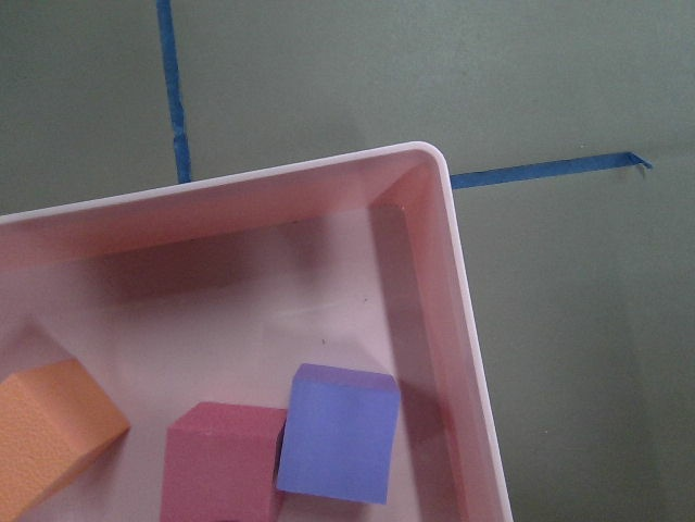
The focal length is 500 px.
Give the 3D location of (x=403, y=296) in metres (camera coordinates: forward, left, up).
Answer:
(0.342, -0.037, -0.025)

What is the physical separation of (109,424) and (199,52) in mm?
260

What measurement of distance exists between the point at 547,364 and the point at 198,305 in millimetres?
241

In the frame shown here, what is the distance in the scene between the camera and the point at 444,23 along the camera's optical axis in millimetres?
358

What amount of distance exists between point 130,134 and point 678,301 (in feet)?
1.30

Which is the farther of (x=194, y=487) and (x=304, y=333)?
(x=304, y=333)

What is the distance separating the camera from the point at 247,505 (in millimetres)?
272

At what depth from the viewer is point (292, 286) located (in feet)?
1.13

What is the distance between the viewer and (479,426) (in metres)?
0.25

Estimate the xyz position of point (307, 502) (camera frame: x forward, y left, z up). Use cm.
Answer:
(33.3, 2.7, -16.1)

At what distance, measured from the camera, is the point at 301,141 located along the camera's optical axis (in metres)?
0.35

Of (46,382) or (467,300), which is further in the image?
(46,382)

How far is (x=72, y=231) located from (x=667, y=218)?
0.38 metres

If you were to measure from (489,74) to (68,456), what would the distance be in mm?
357

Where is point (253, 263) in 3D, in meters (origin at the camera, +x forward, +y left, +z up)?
(0.345, 0.065, -0.003)

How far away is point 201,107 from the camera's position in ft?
1.17

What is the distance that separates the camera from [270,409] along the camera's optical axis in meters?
0.33

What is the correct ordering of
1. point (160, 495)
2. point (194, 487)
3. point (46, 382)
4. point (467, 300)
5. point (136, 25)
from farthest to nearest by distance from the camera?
point (136, 25), point (160, 495), point (46, 382), point (194, 487), point (467, 300)

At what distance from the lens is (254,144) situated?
35.3cm

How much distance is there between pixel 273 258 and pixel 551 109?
0.724 feet

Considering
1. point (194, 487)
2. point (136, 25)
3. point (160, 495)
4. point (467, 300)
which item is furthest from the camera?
point (136, 25)

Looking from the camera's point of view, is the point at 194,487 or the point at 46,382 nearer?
the point at 194,487

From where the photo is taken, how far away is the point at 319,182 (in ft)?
0.89
